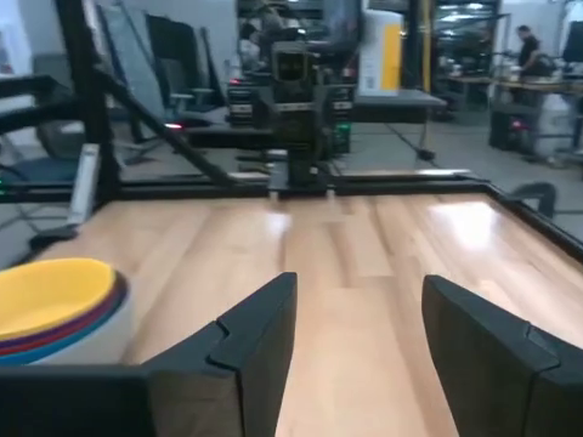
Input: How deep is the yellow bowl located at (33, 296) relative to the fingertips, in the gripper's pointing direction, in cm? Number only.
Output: 21.6
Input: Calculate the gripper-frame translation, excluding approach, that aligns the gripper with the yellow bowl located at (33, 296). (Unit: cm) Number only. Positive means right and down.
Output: (-28.7, 13.7)
